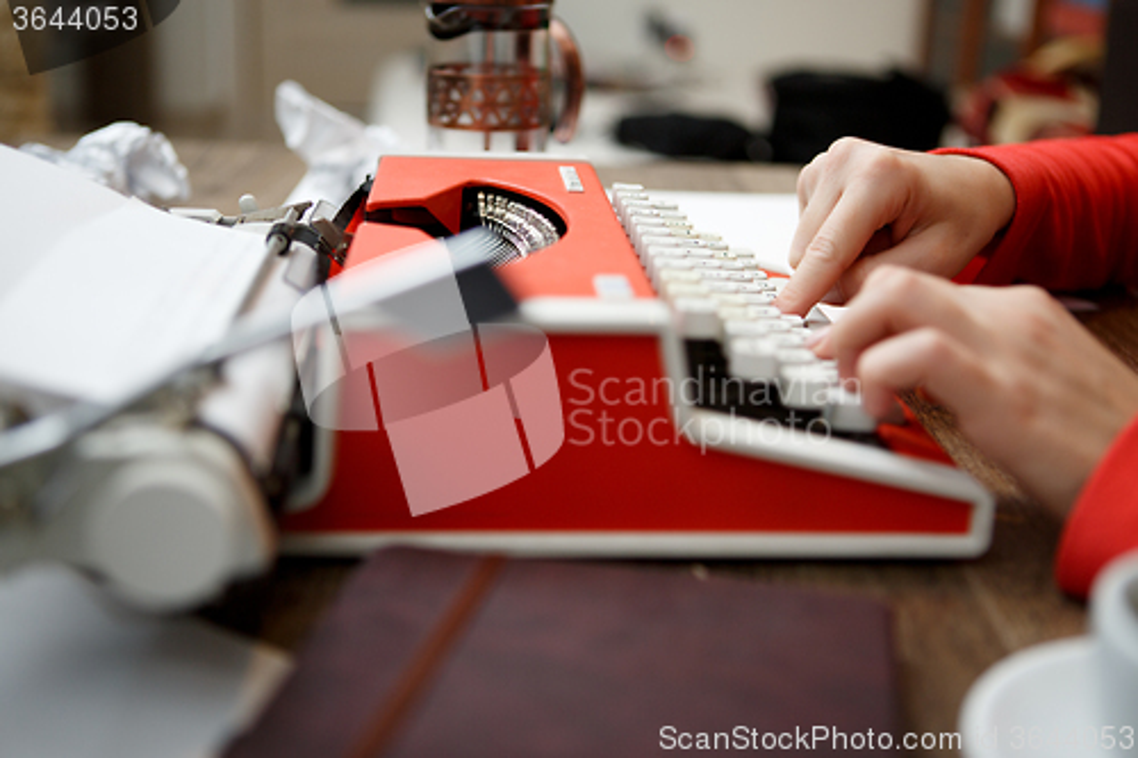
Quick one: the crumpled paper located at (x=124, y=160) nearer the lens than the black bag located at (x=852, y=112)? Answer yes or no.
yes
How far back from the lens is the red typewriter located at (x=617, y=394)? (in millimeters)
approx. 538mm
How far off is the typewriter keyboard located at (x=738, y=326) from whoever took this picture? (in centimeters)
approx. 56.9cm
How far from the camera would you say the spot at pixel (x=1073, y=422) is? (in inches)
approx. 20.9in
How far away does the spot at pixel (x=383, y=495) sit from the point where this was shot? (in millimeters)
approx. 536mm
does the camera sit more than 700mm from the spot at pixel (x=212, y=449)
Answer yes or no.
no
